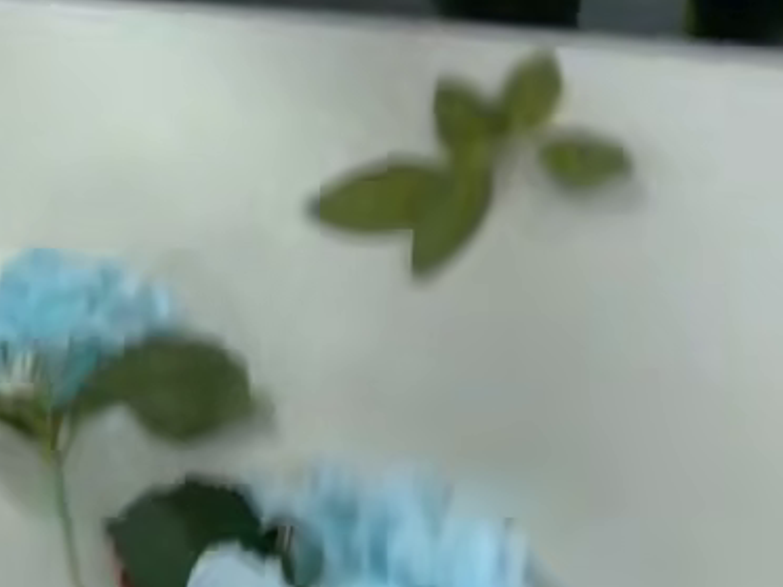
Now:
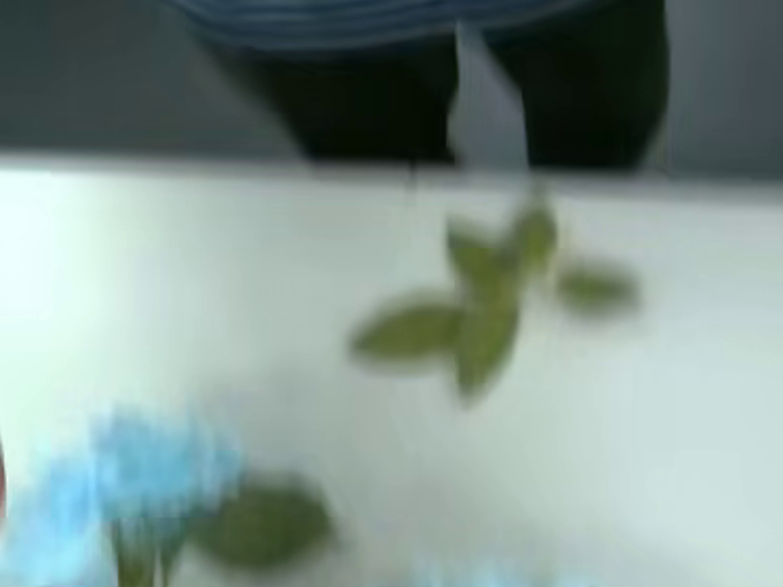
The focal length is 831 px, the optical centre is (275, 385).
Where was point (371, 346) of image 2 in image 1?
[329, 210]
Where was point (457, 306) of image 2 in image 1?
[431, 171]
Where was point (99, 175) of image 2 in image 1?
[105, 10]
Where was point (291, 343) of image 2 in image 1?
[253, 201]
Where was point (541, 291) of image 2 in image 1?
[526, 163]
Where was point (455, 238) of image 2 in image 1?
[445, 96]
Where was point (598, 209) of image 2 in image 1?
[611, 70]
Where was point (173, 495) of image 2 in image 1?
[59, 332]
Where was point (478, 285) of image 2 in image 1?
[456, 149]
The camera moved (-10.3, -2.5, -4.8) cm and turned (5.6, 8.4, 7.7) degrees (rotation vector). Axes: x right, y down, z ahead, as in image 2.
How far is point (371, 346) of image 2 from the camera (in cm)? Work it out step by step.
In image 1: (329, 210)
Lens distortion: small
Corrected for the turn = (329, 210) rotated by (-5.6, -8.4, -7.7) degrees = (189, 295)
Shift in x = 189 - 371 = -182 px
Pixels from centre = 189 - 275 = -86 px
Depth = (focal length · move right - pixels from centre · move ahead) / shift = (831 · (-10.3) - (-86) · (-4.8)) / (-182) = (-8559.3 - 412.8) / (-182) = -8972.1 / (-182) = 49.3 cm
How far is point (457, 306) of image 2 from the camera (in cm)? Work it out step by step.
In image 1: (431, 171)
Lens distortion: small
Corrected for the turn = (431, 171) rotated by (-5.6, -8.4, -7.7) degrees = (282, 248)
Shift in x = 282 - 457 = -175 px
Pixels from centre = 282 - 275 = 7 px
Depth = (focal length · move right - pixels from centre · move ahead) / shift = (831 · (-10.3) - 7 · (-4.8)) / (-175) = (-8559.3 - (-33.6)) / (-175) = -8525.7 / (-175) = 48.7 cm
